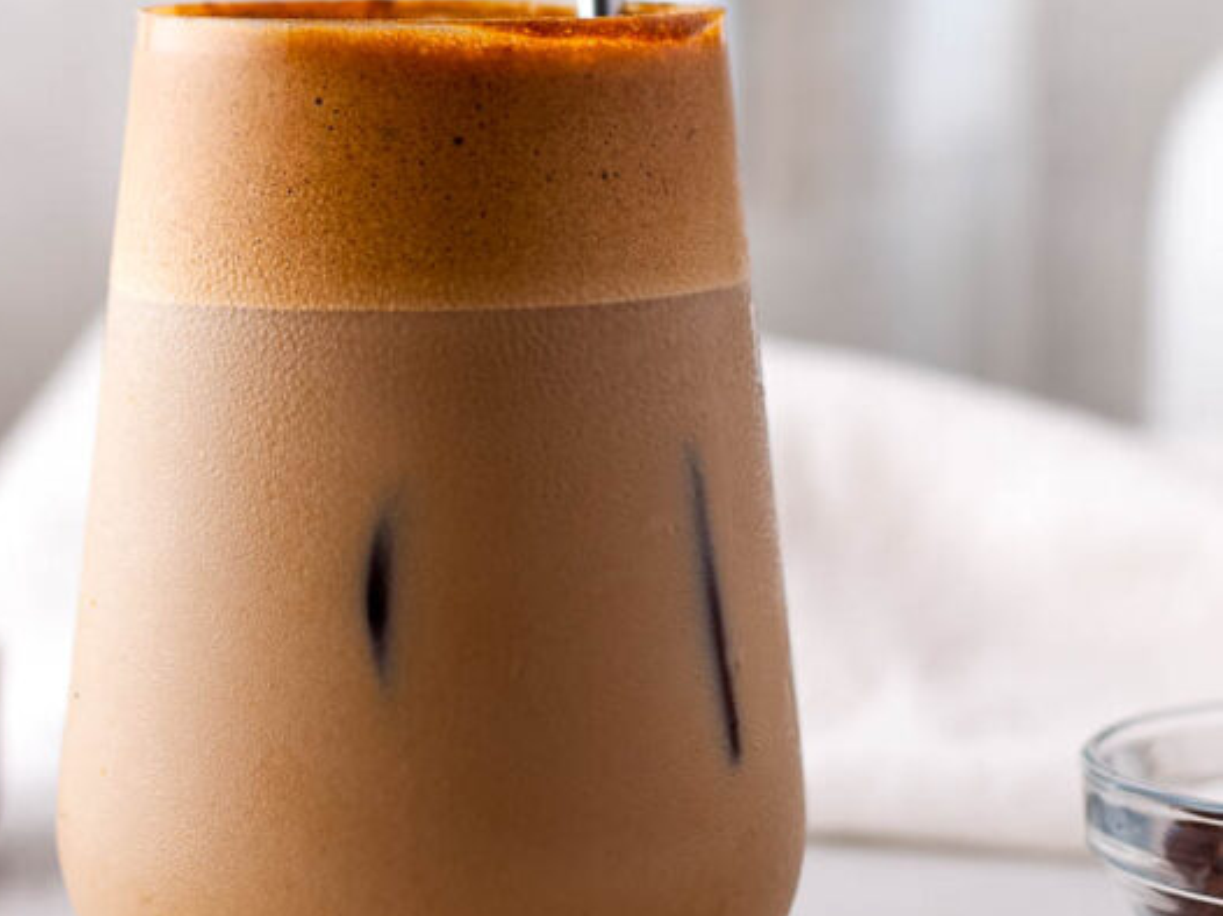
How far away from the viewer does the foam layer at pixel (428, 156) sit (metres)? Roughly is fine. ~0.50 m
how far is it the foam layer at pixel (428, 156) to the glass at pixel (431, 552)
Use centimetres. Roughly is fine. ~4 cm
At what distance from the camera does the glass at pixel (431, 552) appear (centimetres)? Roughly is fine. ~51 cm
